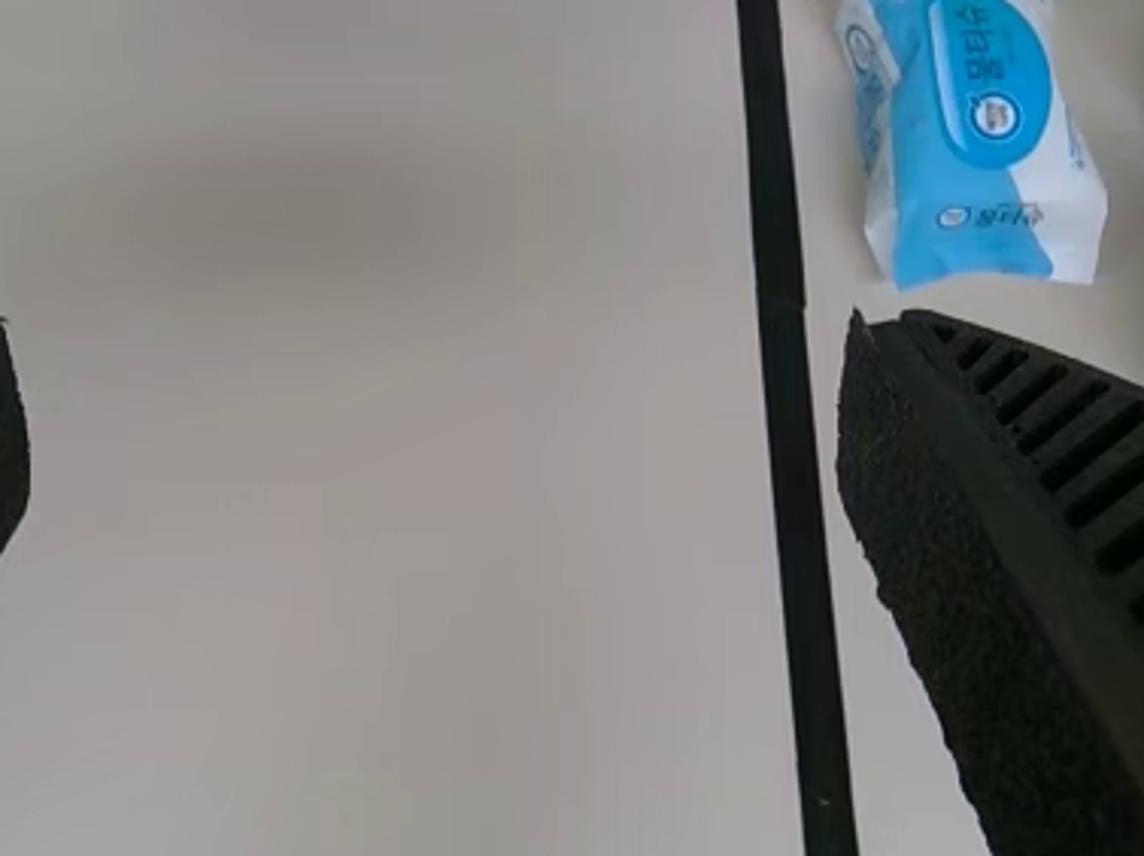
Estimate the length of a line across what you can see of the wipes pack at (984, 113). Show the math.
Real size ≈ 7.5 cm
Edges: (861, 131), (1063, 103)
Size in the image = √((1063 − 861)² + (131 − 103)²) = 204 px
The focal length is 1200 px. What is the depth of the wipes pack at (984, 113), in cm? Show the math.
Distance = focal length × real size / size in the image = 1200 × 7.5 / 204 = 44.1 cm
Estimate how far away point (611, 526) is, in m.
0.436
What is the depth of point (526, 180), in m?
0.494
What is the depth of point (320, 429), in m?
0.449
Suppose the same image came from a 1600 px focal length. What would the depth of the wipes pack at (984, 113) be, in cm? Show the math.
Distance = focal length × real size / size in the image = 1600 × 7.5 / 204 = 58.8 cm
